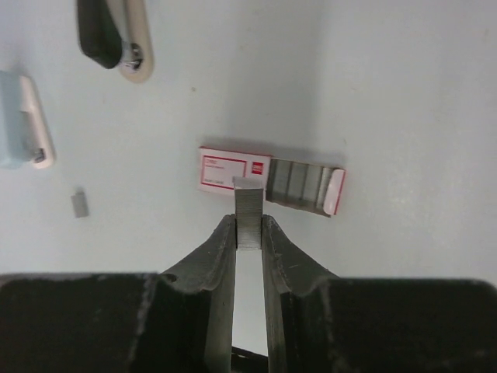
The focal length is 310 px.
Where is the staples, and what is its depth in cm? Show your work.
Pixel: (248, 203)
Endpoints: (235, 212), (262, 212)
Size in the image = 262 − 235 = 27 px
Real size ≈ 1.2 cm
Distance = focal length × real size ÷ size in the image = 310 × 1.2 ÷ 27 = 13.8 cm
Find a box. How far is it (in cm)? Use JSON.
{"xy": [233, 172], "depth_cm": 26.0}
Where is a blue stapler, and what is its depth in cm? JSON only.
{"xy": [20, 116], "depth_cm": 32.1}
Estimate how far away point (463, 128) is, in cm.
21.0
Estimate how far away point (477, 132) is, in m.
0.207
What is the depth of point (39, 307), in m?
0.032
